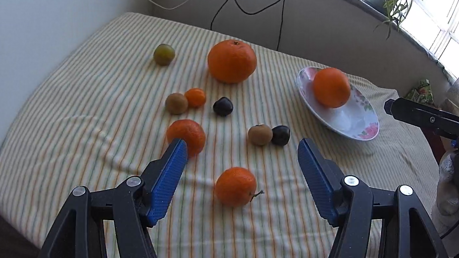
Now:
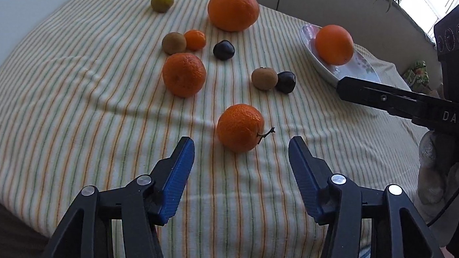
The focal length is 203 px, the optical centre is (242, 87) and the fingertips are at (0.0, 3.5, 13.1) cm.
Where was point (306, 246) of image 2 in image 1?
out of view
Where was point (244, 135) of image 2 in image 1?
[238, 195]
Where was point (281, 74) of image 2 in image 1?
[275, 128]
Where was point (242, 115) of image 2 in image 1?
[237, 179]
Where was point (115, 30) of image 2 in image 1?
[122, 87]
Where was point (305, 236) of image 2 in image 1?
out of view
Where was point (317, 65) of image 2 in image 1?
[312, 112]
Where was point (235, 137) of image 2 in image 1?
[230, 196]
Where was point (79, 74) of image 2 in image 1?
[92, 135]
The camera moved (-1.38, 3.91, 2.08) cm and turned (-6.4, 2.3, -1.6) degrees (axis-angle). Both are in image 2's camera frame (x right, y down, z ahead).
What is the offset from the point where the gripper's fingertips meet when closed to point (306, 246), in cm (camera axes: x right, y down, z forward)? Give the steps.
In image 1: out of view, so can't triangulate
Depth ≈ 11.7 cm
Right of the camera ≈ 5.0 cm
Down from the camera ≈ 12.5 cm
Offset = (right, down, depth) − fingertips = (5.0, 12.5, 11.7) − (0.0, 3.5, 13.1) = (5.0, 9.0, -1.4) cm
Between the fingers? no
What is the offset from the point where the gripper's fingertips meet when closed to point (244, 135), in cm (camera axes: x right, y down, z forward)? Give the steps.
In image 1: (238, 195)
Lens distortion: too large to triangulate
Depth ≈ 14.1 cm
Right of the camera = (x − centre x) × depth / focal length = (244 − 242) × 14.1 / 203 = 0.1 cm
Down from the camera = (y − centre y) × depth / focal length = (135 − 87) × 14.1 / 203 = 3.3 cm
Offset = (right, down, depth) − fingertips = (0.1, 3.3, 14.1) − (0.0, 3.5, 13.1) = (0.1, -0.2, 1.0) cm
Between the fingers? maybe
